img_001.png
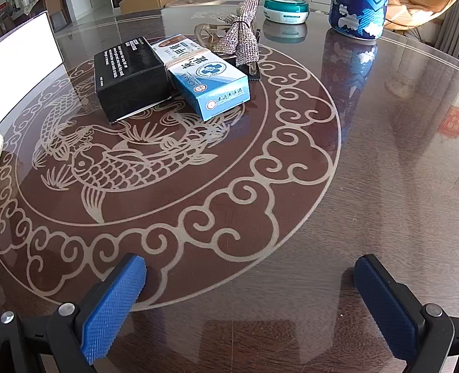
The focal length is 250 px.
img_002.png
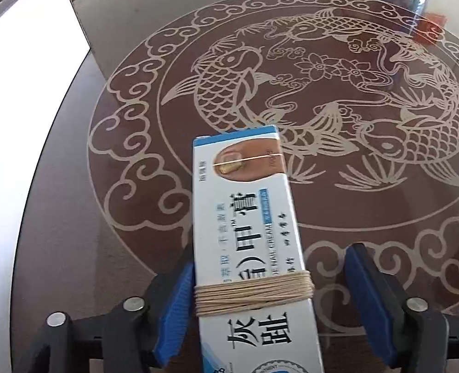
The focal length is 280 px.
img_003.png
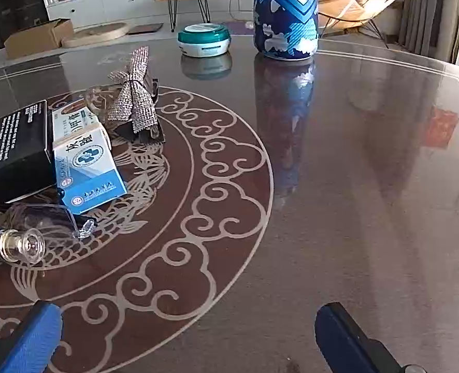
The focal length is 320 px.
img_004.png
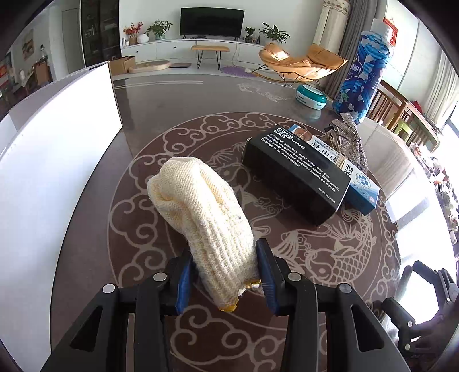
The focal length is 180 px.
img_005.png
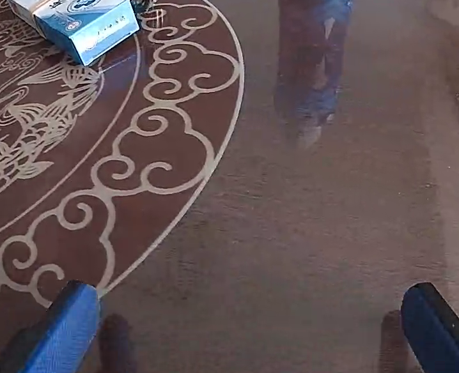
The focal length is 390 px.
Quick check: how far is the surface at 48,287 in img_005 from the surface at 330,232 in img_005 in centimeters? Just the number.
10.5
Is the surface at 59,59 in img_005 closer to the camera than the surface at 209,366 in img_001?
No
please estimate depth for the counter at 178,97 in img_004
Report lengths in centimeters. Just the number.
26.6
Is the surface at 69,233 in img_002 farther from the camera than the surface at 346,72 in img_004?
No
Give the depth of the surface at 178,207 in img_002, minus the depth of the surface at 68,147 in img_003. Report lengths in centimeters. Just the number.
-6.9
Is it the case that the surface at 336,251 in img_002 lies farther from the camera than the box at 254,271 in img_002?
Yes
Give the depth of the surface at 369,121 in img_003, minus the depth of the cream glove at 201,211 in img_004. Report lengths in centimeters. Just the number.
18.4
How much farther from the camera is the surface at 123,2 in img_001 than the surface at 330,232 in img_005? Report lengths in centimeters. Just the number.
203.4
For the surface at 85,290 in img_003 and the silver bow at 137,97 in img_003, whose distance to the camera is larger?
silver bow at 137,97 in img_003
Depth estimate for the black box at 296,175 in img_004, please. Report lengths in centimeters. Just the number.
13.9
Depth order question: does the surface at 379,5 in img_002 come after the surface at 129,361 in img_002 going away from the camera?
Yes
